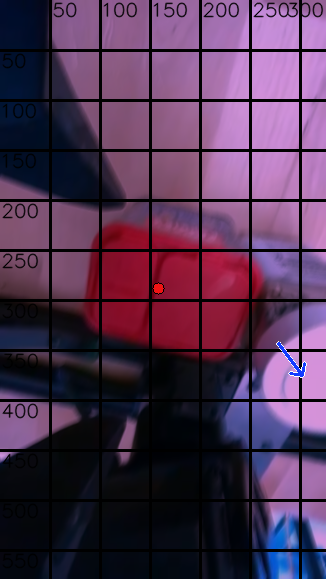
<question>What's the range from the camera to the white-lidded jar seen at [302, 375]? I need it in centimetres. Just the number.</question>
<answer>9.3</answer>
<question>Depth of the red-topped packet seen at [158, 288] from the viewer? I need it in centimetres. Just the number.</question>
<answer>11.6</answer>
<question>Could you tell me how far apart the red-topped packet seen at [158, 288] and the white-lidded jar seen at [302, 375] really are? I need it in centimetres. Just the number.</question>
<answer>5.9</answer>
